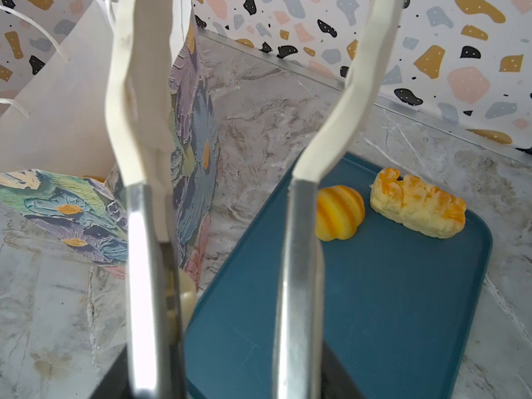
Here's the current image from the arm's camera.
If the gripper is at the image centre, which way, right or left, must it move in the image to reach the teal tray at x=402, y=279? right
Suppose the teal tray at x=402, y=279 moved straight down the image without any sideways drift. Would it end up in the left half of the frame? no
